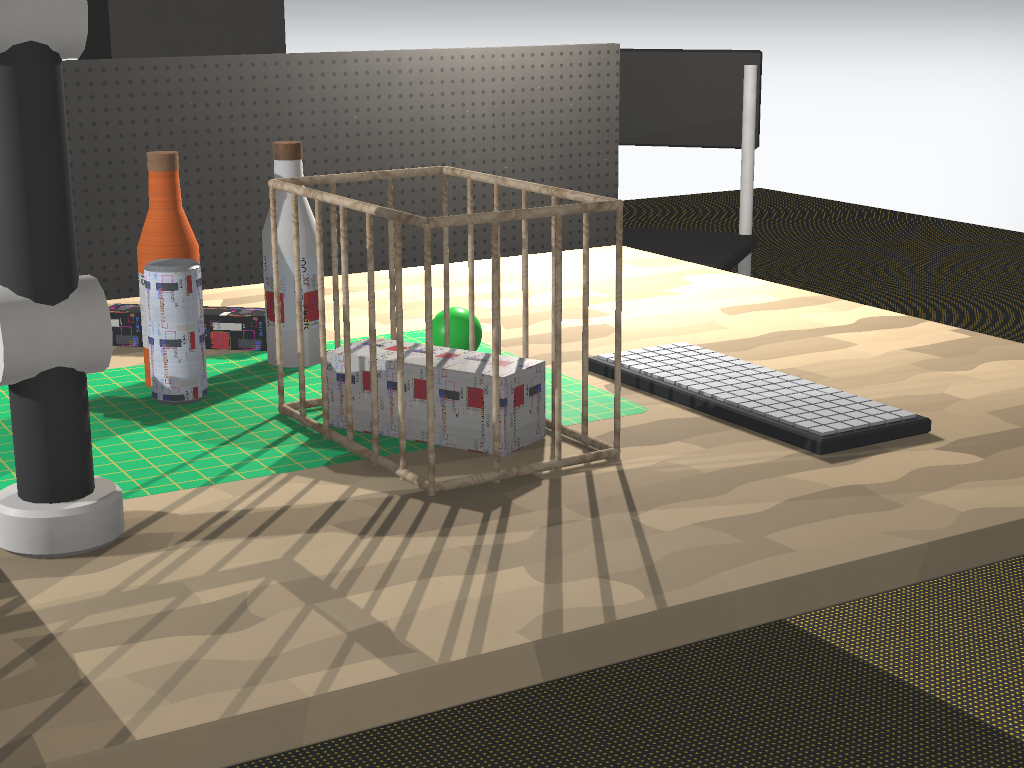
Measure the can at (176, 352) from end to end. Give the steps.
Physical size: about 13.9 cm
Endpoints: (171, 258), (179, 404)
Apparent size = sqrt((179 - 171)^2 + (404 - 258)^2) = 146 px
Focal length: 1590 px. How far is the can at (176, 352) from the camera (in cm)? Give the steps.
Distance = focal length * physical size / apparent size = 1590 * 13.9 / 146 = 151.4 cm
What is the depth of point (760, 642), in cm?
246.4
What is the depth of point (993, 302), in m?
4.989
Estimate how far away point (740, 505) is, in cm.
122.2
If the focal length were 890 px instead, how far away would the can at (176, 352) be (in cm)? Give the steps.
Distance = focal length * physical size / apparent size = 890 * 13.9 / 146 = 84.7 cm
